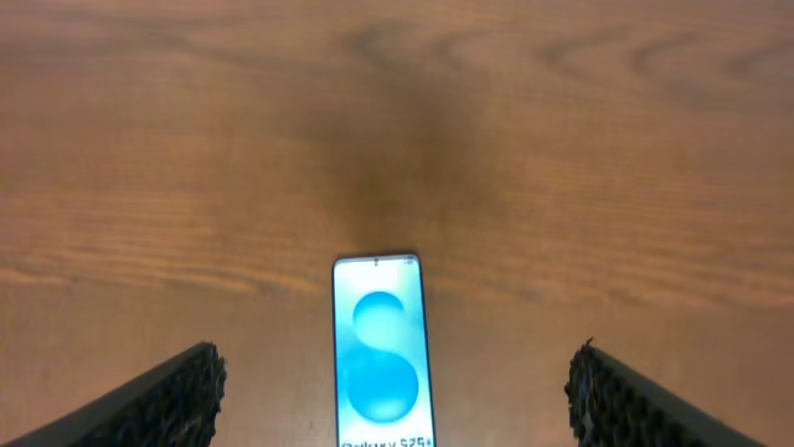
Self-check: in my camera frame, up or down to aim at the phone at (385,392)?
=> Down.
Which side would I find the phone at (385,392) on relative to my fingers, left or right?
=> Left.
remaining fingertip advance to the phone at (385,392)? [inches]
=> 6.1 inches.
